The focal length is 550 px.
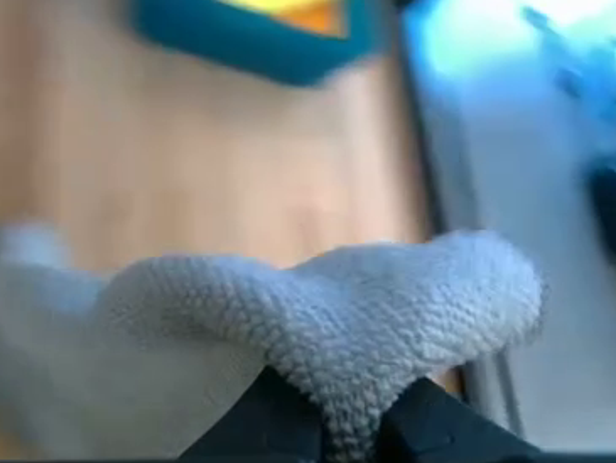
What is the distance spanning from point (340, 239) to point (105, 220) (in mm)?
182

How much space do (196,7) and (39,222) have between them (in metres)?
0.168

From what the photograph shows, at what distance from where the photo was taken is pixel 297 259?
39.6cm

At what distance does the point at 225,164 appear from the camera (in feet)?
1.253

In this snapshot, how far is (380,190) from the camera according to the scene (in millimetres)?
476

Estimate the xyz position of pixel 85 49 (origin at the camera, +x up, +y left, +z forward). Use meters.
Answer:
(0.115, 0.142, 0.344)

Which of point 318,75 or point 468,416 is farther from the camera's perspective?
point 318,75

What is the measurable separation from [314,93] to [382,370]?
0.408 meters

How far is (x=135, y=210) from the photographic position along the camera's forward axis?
0.329m

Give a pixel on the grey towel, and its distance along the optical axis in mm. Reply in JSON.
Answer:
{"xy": [324, 389], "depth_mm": 73}

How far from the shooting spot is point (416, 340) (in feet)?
0.281

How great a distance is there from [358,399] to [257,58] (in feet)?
1.225

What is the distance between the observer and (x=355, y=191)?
1.497ft

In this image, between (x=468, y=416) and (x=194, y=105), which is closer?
(x=468, y=416)

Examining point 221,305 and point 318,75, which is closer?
point 221,305

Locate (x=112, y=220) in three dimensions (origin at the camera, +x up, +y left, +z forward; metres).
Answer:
(0.006, 0.116, 0.318)

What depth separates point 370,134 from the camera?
1.616 feet

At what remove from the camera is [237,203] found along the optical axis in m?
0.377
